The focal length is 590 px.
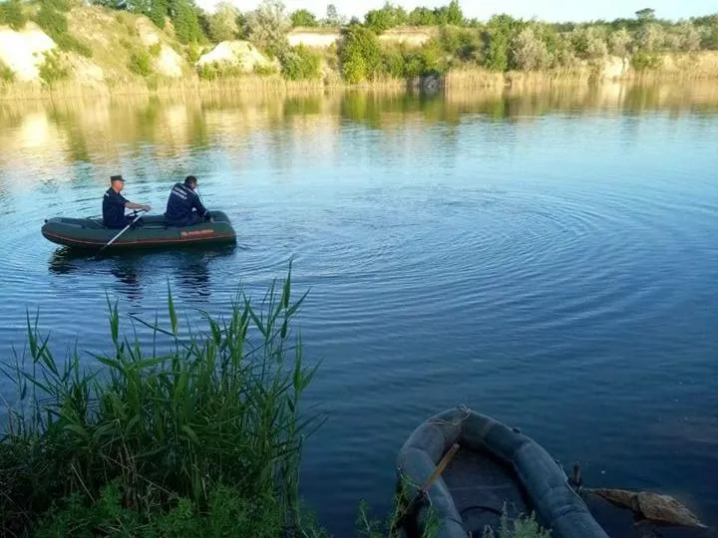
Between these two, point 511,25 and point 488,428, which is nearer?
point 488,428

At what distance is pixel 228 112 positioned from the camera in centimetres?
4400

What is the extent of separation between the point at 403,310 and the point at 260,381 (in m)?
5.46

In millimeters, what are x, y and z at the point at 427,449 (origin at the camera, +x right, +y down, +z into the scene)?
(687, 1820, 5914)

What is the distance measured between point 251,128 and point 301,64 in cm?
3456

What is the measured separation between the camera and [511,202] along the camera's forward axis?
17.2m

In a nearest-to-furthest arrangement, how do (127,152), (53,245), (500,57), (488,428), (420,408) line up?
(488,428) → (420,408) → (53,245) → (127,152) → (500,57)

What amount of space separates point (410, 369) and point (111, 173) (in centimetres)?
1835

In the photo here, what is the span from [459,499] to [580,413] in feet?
8.04

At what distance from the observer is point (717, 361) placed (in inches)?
337

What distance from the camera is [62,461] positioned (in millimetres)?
4617

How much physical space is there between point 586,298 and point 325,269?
512 cm

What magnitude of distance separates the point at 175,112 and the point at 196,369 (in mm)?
42296

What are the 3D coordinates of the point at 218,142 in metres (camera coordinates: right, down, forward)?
(-6.99, -6.29, 29.34)

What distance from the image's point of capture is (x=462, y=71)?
6450cm

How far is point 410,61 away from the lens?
218ft

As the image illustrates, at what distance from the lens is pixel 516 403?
25.0ft

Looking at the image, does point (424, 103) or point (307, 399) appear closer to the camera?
point (307, 399)

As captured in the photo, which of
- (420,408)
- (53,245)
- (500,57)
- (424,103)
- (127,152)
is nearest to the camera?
(420,408)

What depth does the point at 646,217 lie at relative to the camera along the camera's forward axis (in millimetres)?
15578

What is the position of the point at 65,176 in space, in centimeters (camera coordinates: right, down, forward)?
(-1105, -347, 2212)

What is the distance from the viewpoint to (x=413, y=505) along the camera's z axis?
5.18m

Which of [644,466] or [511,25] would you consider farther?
[511,25]
